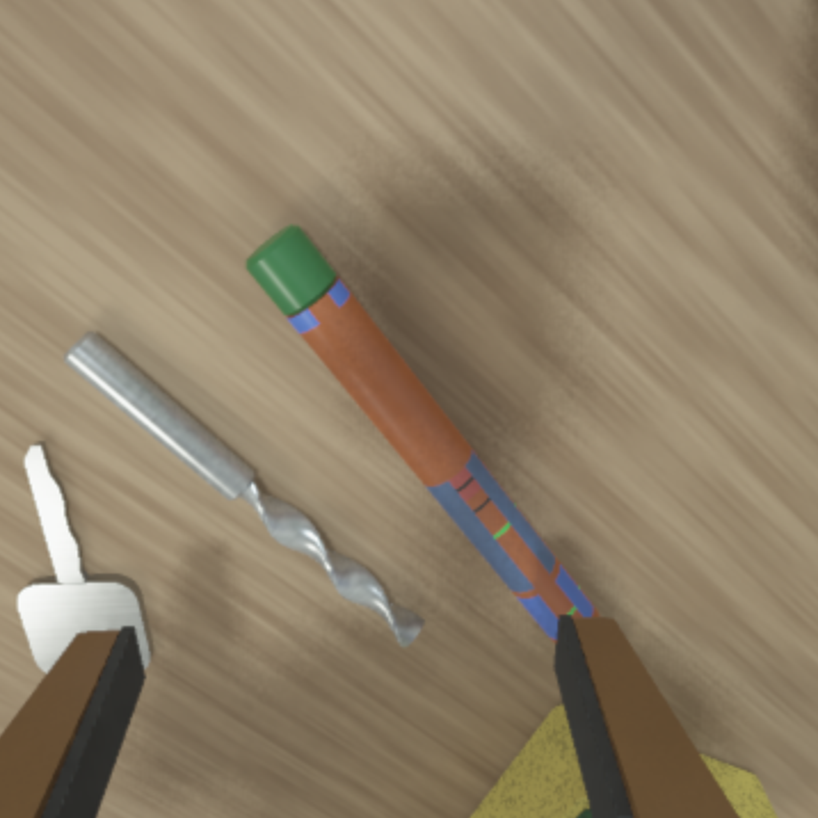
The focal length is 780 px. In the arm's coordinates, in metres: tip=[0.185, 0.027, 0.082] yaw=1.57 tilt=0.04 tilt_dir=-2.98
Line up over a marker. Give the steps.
Marker: pixel (414, 423)
Spot straight below the gripper: (360, 481)
Offset right in the picture ≈ 0.011 m
Offset up in the picture ≈ 0.019 m
Picture right, in the arm's axes = (cos(yaw), sin(yaw)) = (cos(1.57), sin(1.57)) = (0.001, 1.000)
Picture up, in the arm's axes = (-sin(yaw), cos(yaw)) = (-1.000, 0.001)
Move = offset right × picture right + offset up × picture up = 0.011 × (0.001, 1.000) + 0.019 × (-1.000, 0.001) = (-0.019, 0.011) m
Goal = tip + move = (0.185, 0.027) + (-0.019, 0.011) = (0.166, 0.038) m
Distance to move = √((-0.019)² + 0.011²) = 0.022 m
Lined up before moving (within 0.02 m)? 0.022 ≥ 0.02, so no
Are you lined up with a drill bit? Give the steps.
Drill bit: pixel (229, 474)
Spot straight below the gripper: (360, 481)
Offset right in the picture ≈ -0.025 m
Offset up in the picture ≈ 0.006 m
Picture right, in the arm's axes = (cos(yaw), sin(yaw)) = (cos(1.57), sin(1.57)) = (0.001, 1.000)
Picture up, in the arm's axes = (-sin(yaw), cos(yaw)) = (-1.000, 0.001)
Move = offset right × picture right + offset up × picture up = -0.025 × (0.001, 1.000) + 0.006 × (-1.000, 0.001) = (-0.006, -0.025) m
Goal = tip + move = (0.185, 0.027) + (-0.006, -0.025) = (0.179, 0.002) m
Distance to move = √((-0.006)² + (-0.025)²) = 0.026 m
Lined up (within 0.02 m)? 0.026 ≥ 0.02, so no
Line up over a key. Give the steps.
Key: pixel (71, 586)
Spot straight below the gripper: (360, 481)
Offset right in the picture ≈ -0.064 m
Offset up in the picture ≈ -0.023 m
Picture right, in the arm's axes = (cos(yaw), sin(yaw)) = (cos(1.57), sin(1.57)) = (0.001, 1.000)
Picture up, in the arm's axes = (-sin(yaw), cos(yaw)) = (-1.000, 0.001)
Move = offset right × picture right + offset up × picture up = -0.064 × (0.001, 1.000) + (-0.023) × (-1.000, 0.001) = (0.023, -0.064) m
Goal = tip + move = (0.185, 0.027) + (0.023, -0.064) = (0.208, -0.037) m
Distance to move = √(0.023² + (-0.064)²) = 0.068 m
Lined up before moving (within 0.02 m)? 0.068 ≥ 0.02, so no
